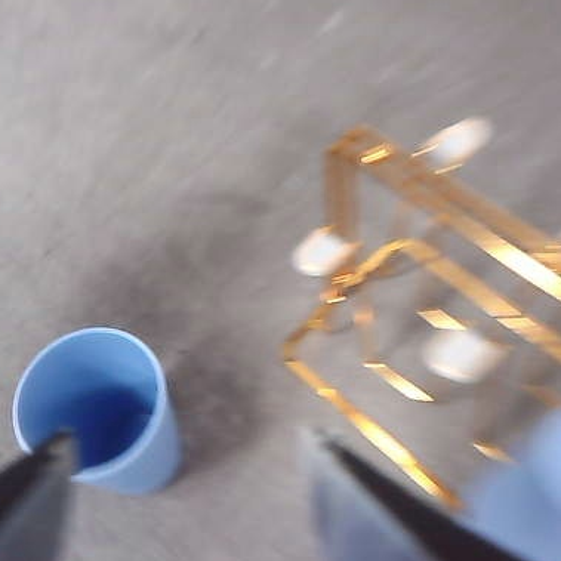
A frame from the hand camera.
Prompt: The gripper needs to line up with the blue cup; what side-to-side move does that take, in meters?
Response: The arm's lateral step to align the jaws with the blue cup is 0.065 meters left.

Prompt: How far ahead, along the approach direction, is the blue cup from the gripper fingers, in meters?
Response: Only counting the approach direction, the blue cup is forward of the fingertip plane by 0.254 meters.

